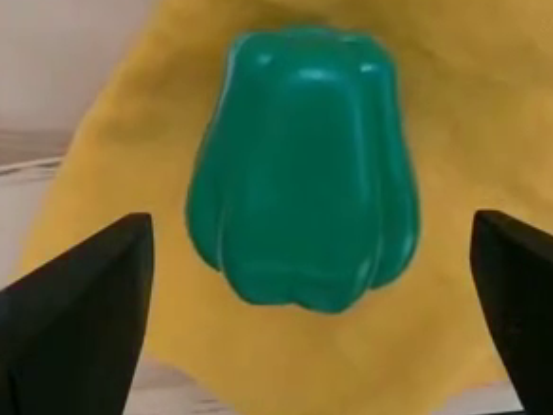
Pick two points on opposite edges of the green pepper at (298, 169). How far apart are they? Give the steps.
Real size: about 4.1 cm
Endpoints: (196, 169), (411, 169)
Size in pixels = 411 - 196 = 215 px
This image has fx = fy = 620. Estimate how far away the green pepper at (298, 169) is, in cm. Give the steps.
Depth = focal length * real size / size in pixels = 620 * 4.1 / 215 = 11.8 cm
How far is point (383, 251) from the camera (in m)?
0.12
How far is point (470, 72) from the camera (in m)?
0.13
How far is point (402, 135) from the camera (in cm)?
11.6
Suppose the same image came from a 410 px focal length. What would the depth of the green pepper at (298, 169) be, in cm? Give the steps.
Depth = focal length * real size / size in pixels = 410 * 4.1 / 215 = 7.8 cm
